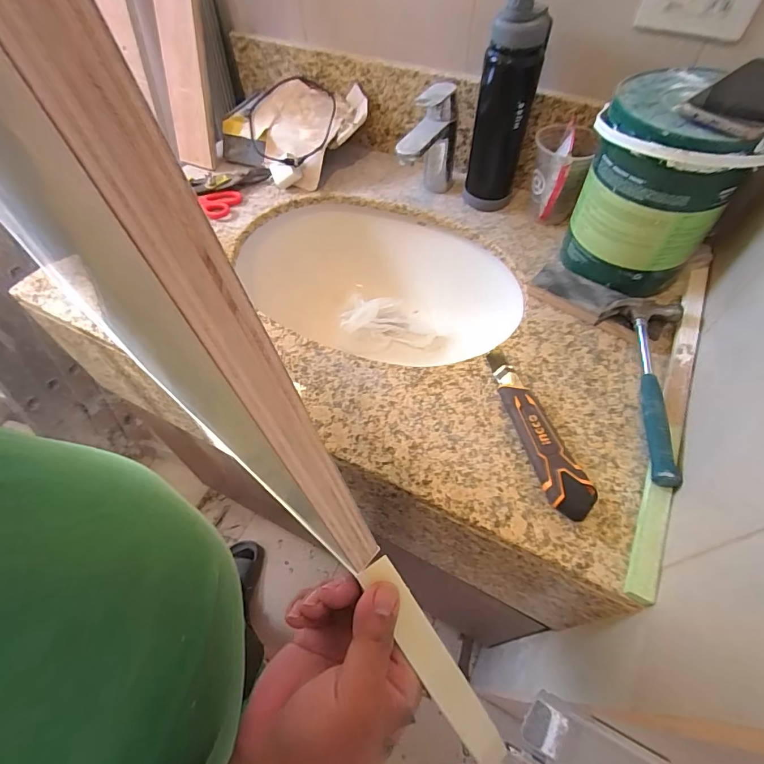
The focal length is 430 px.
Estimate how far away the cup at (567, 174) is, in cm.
66.1
